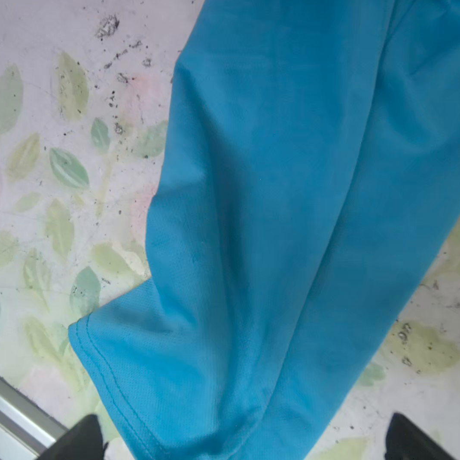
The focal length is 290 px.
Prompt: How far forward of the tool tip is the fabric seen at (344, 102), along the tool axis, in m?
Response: 0.13

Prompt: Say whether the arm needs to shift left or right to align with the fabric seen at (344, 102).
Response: right

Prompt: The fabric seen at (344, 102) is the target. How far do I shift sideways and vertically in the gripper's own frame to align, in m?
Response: right by 0.06, then up by 0.09

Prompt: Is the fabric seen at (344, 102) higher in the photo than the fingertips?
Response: yes

